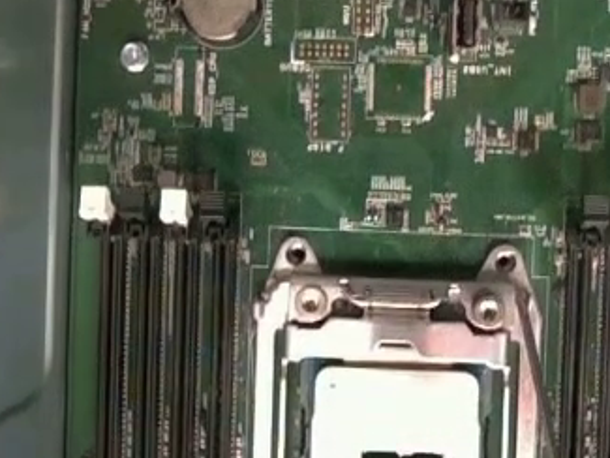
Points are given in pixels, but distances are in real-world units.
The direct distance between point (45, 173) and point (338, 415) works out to 3.9 inches.
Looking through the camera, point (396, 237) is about 7.9 inches away.
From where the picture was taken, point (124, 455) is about 8.3 inches away.
